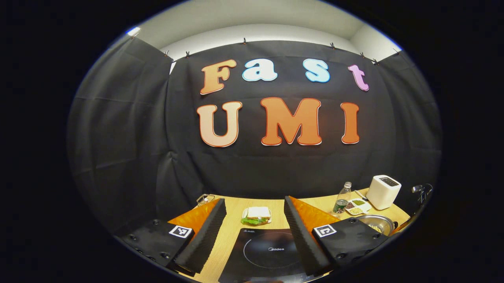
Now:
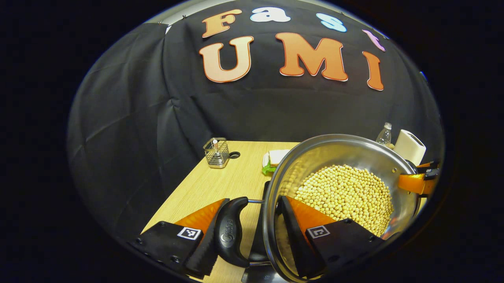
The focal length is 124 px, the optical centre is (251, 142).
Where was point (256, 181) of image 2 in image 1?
[236, 227]
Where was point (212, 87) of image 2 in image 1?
[206, 148]
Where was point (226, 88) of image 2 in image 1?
[218, 152]
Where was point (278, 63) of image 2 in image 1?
[260, 133]
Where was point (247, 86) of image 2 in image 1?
[235, 153]
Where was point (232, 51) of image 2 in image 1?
[224, 117]
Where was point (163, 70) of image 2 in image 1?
[166, 121]
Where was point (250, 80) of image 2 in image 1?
[237, 148]
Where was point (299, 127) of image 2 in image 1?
[277, 187]
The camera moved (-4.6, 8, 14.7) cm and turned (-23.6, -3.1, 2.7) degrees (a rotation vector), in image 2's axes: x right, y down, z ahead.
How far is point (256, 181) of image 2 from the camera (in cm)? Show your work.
In image 1: (236, 227)
Lens distortion: too large to triangulate
Depth ~ 38.8 cm
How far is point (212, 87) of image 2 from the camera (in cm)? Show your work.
In image 1: (206, 148)
Lens distortion: too large to triangulate
Depth ~ 57.4 cm
